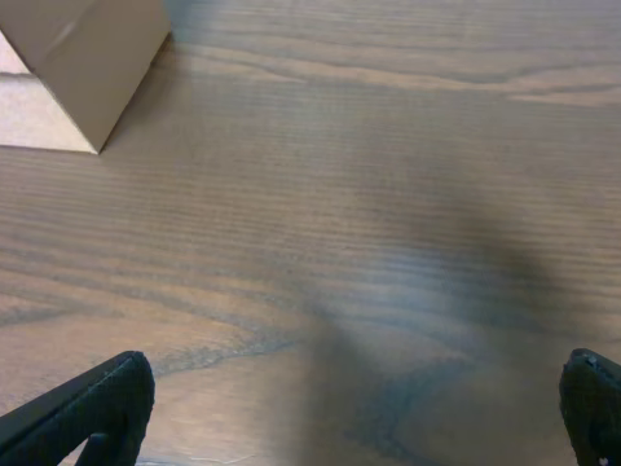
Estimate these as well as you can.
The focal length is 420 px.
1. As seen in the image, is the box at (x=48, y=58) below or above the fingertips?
The box at (x=48, y=58) appears above the fingertips in the image.
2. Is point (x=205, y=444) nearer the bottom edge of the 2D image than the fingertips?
Yes.
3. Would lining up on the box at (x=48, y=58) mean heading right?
no
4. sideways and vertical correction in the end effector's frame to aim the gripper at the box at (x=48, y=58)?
Move the gripper 157 mm to the left and 63 mm up.
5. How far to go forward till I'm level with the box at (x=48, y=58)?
I'd say 157 mm.
